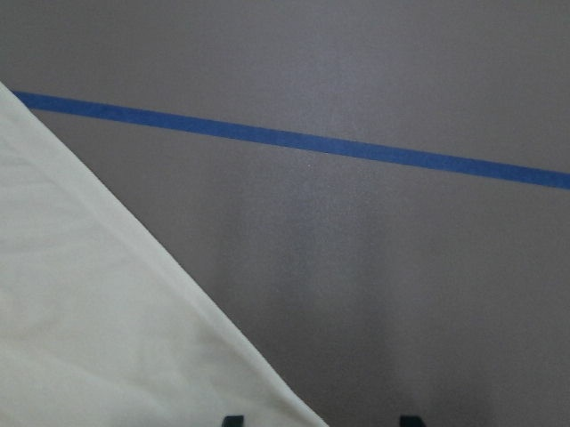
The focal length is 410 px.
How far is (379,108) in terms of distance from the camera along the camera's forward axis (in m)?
0.234

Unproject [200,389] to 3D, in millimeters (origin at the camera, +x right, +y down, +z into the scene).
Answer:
(-34, 71, 165)

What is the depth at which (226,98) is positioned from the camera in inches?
9.20

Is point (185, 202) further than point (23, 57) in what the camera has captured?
No

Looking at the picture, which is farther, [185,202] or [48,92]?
[48,92]

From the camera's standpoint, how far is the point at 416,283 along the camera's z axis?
7.50 inches

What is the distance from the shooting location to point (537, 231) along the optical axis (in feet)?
0.669

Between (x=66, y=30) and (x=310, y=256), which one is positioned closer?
(x=310, y=256)

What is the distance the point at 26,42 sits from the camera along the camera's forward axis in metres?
0.248

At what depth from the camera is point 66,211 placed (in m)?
0.199

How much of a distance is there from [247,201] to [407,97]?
0.113 m

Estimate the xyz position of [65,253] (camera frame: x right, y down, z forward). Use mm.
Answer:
(-102, 19, 190)

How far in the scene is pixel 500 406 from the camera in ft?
0.554

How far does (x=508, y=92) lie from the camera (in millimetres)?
242

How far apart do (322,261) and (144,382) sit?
91mm

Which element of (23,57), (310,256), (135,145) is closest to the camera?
(310,256)

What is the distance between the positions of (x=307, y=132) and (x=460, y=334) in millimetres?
125

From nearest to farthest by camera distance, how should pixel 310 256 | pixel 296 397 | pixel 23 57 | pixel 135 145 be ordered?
pixel 296 397
pixel 310 256
pixel 135 145
pixel 23 57

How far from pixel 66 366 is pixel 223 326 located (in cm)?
6.5

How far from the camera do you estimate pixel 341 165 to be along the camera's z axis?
21.7cm

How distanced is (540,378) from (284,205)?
135mm

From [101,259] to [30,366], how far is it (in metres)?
0.051

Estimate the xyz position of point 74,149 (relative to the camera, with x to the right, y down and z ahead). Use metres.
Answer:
(-0.111, -0.033, 0.215)
